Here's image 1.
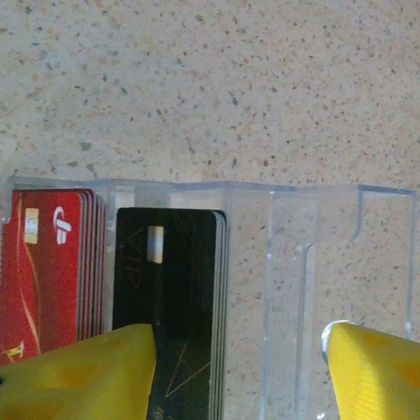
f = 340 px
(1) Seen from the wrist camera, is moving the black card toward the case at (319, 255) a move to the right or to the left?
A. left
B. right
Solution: B. right
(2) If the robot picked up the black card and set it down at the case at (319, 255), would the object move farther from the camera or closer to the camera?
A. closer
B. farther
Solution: B. farther
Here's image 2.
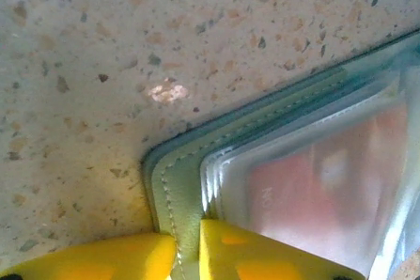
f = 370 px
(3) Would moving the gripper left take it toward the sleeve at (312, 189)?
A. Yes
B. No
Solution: B. No
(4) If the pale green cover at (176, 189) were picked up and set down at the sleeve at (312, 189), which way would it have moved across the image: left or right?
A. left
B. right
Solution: B. right
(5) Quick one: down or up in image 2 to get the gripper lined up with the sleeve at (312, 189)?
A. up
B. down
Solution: A. up
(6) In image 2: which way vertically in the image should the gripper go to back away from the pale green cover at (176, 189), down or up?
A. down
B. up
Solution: A. down
